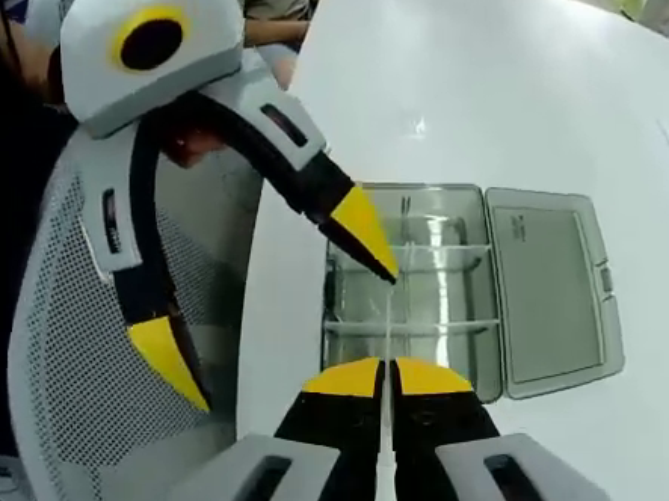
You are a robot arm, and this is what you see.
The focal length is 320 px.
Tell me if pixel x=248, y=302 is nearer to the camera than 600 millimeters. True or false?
True
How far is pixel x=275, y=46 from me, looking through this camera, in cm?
Looks like 70.6 centimeters.
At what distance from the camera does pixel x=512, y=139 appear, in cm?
About 29.4 centimeters from the camera.
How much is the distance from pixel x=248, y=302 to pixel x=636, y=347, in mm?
My estimate is 366 millimeters.
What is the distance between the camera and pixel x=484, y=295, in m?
Depth: 0.219 meters.
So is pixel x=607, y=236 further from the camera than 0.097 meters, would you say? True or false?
True
